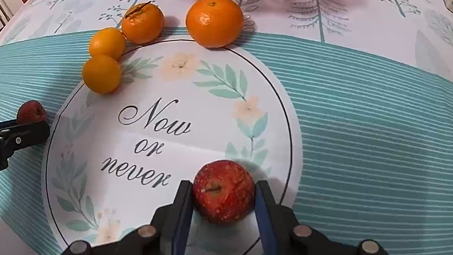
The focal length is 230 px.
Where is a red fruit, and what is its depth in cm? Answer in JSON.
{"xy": [223, 188], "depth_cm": 10.4}
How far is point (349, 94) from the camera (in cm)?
15.1
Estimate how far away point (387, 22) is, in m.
0.184
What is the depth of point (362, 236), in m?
0.108
